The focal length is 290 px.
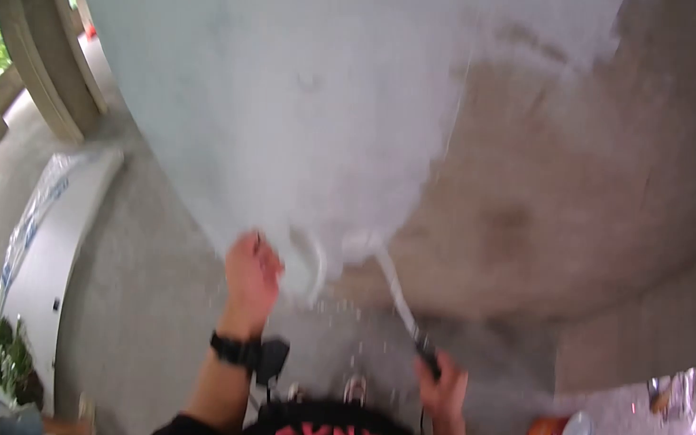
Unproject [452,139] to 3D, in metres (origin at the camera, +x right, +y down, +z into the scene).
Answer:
(0.189, -0.145, 0.497)

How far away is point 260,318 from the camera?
34.8 cm

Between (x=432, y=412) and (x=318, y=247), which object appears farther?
(x=318, y=247)

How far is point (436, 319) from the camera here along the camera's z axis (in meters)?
1.370

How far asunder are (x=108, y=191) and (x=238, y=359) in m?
2.440

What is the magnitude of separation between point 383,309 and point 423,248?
0.720 meters

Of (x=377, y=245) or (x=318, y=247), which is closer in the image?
(x=377, y=245)

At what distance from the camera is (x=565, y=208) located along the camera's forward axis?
62.4 cm

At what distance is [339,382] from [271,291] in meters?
1.129

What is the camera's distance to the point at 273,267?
0.391 m

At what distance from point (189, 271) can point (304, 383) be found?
2.820ft

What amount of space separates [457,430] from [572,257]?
0.922 metres

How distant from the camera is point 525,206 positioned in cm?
62.7

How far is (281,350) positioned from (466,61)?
0.477 metres

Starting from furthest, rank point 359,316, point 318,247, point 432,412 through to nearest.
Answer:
point 359,316 → point 318,247 → point 432,412

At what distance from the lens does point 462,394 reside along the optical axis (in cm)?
34.7

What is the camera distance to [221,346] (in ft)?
1.027

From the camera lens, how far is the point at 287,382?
1.255 metres

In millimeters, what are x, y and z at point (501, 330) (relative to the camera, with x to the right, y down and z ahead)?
(875, 627, 1394)

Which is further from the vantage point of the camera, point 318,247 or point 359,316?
point 359,316

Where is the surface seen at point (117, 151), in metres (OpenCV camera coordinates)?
(-1.971, -0.608, 1.879)

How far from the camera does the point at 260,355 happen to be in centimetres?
33.1

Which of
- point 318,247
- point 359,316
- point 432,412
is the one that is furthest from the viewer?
point 359,316
